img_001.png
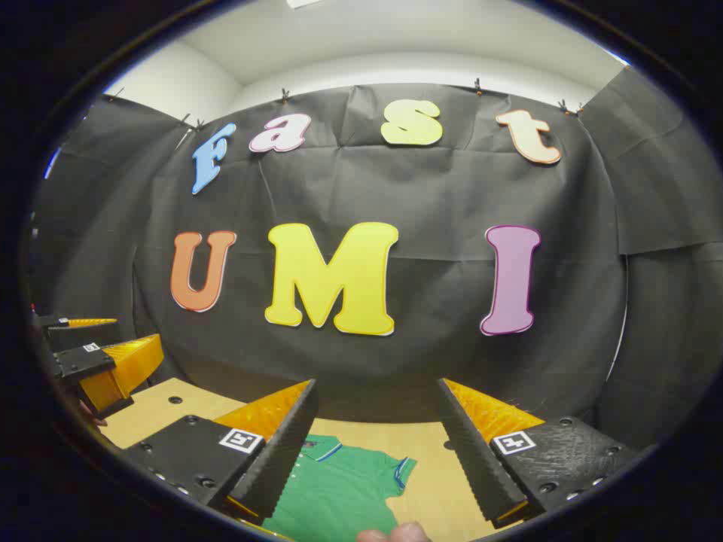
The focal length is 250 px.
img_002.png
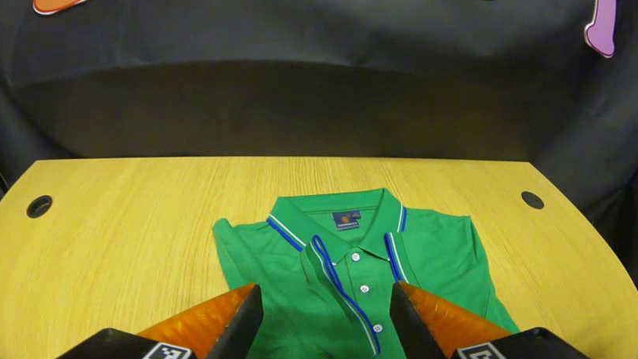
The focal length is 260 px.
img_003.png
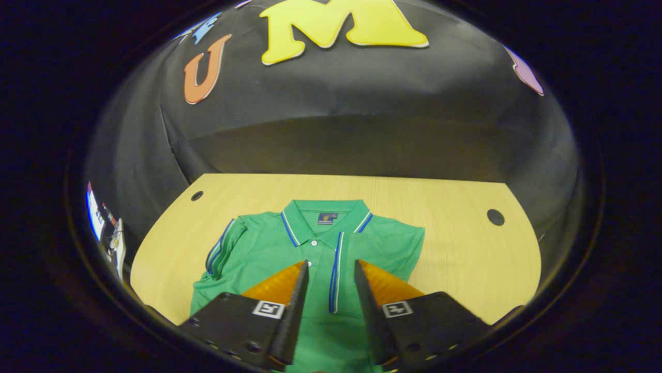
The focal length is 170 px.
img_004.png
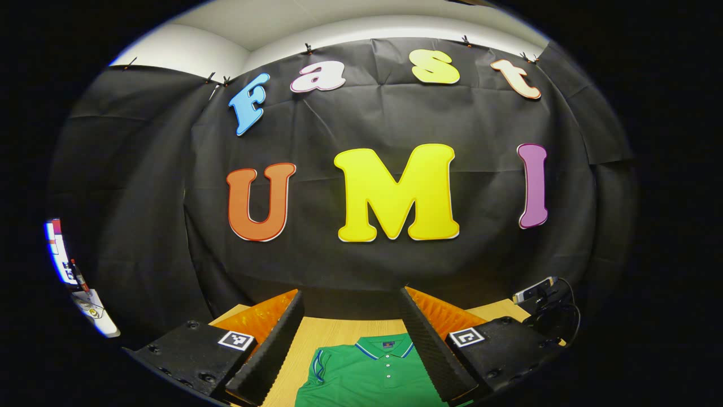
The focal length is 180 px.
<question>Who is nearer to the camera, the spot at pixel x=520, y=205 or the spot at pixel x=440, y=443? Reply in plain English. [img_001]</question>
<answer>The spot at pixel x=440, y=443 is nearer.</answer>
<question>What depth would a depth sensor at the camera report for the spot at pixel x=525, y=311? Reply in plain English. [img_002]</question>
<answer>158mm or so.</answer>
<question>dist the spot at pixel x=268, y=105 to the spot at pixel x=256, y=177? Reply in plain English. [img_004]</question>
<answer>It comes to 291mm.</answer>
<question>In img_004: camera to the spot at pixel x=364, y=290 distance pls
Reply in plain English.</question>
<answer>468mm, roughly.</answer>
